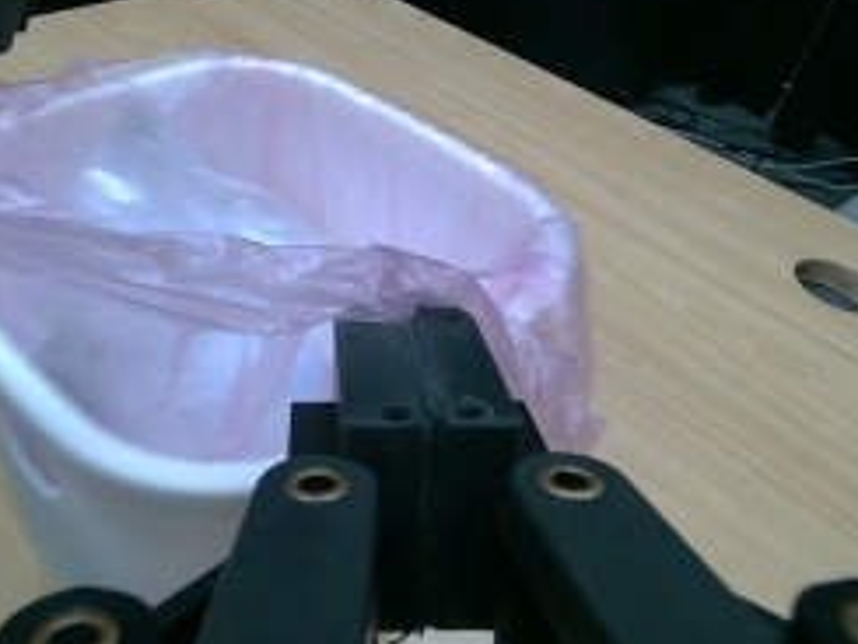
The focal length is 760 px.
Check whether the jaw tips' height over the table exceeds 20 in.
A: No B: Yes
A: No
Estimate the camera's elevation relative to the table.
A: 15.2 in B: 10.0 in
B: 10.0 in
